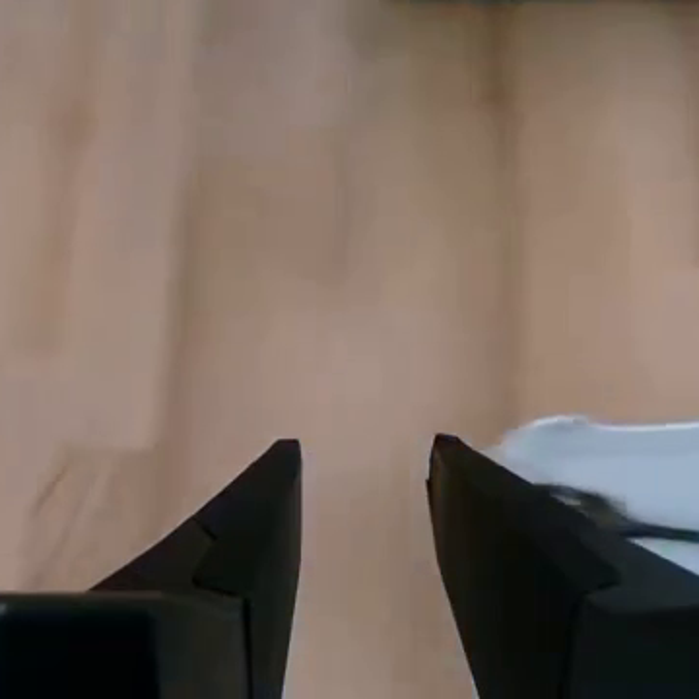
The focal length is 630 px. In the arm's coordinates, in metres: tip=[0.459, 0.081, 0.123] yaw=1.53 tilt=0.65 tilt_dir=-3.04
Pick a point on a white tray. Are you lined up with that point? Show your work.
White tray: pixel (676, 478)
Going straight down, the gripper lands at: (378, 499)
Gap right in the picture ~ 0.100 m
Gap up in the picture ~ 0.006 m
Picture right, in the arm's axes = (cos(yaw), sin(yaw)) = (cos(1.53), sin(1.53)) = (0.041, 0.999)
Picture up, in the arm's axes = (-sin(yaw), cos(yaw)) = (-0.999, 0.041)
Move = gap right * picture right + gap up * picture up = 0.100 * (0.041, 0.999) + 0.006 * (-0.999, 0.041) = (-0.002, 0.100) m
New position = tip + move = (0.459, 0.081) + (-0.002, 0.100) = (0.457, 0.181) m
Length of the move = sqrt((-0.002)**2 + 0.100**2) = 0.100 m
Lined up (within 0.02 m)? 0.100 >= 0.02, so no
